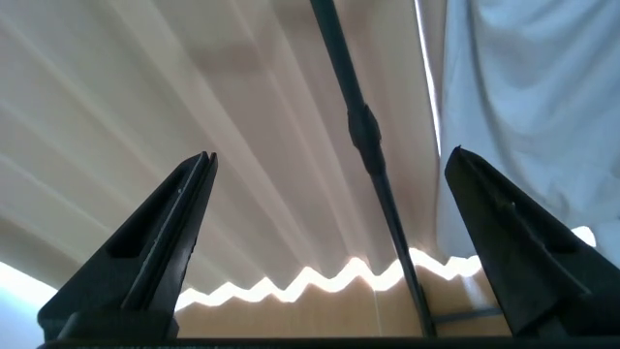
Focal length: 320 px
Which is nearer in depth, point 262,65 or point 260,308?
point 262,65
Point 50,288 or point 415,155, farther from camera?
point 50,288
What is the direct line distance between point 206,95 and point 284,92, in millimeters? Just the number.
152
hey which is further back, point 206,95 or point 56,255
point 56,255
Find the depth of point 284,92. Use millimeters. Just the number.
591
